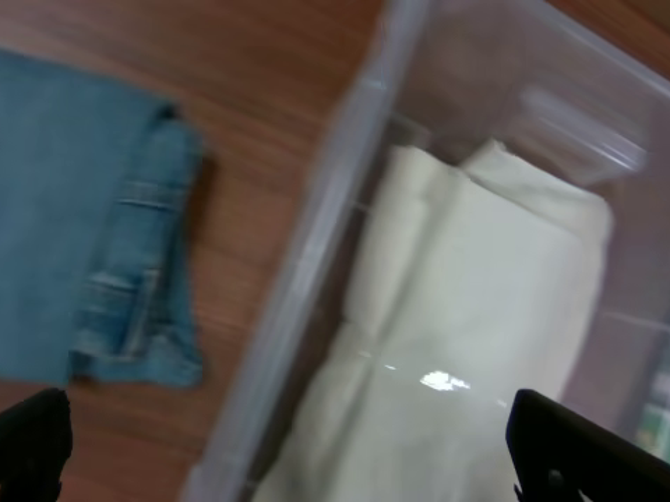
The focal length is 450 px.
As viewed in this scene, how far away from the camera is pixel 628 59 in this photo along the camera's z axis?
0.231 m

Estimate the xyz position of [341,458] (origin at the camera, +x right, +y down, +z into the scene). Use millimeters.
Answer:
(3, 126, 276)

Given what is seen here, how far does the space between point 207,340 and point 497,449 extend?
20.4 centimetres

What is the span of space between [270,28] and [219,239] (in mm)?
152

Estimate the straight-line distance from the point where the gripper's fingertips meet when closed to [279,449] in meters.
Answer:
0.232

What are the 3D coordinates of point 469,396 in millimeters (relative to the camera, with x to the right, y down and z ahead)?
(86, 94, 300)

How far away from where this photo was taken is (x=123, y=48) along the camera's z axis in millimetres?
282

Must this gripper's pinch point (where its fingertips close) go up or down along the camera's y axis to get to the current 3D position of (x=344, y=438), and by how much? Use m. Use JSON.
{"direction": "down", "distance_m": 0.081}

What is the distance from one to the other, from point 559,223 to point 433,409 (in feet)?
0.497

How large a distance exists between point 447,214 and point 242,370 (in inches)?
6.73

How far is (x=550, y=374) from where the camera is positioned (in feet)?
1.104

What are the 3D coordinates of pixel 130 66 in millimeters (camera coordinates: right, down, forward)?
(-133, -121, 283)

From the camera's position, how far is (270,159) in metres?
0.312

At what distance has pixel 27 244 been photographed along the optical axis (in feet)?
0.728

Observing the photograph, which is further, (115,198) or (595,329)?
(595,329)

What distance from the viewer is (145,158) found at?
23.9 centimetres

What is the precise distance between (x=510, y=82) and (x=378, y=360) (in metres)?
0.176

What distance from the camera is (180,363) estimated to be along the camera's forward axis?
26.9cm

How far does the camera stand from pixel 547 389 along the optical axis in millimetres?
337

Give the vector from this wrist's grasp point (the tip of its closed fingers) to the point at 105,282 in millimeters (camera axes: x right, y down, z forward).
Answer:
(-114, -17, 138)

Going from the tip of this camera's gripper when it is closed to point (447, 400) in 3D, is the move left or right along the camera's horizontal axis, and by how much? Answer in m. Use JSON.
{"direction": "right", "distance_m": 0.080}

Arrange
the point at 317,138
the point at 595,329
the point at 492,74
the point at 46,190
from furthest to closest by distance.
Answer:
the point at 595,329 → the point at 317,138 → the point at 492,74 → the point at 46,190

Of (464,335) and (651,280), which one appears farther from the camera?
(651,280)

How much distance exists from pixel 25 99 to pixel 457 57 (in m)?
0.232

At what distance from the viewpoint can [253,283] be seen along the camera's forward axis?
0.307 meters

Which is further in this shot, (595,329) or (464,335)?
(595,329)

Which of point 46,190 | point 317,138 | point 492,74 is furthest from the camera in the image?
point 317,138
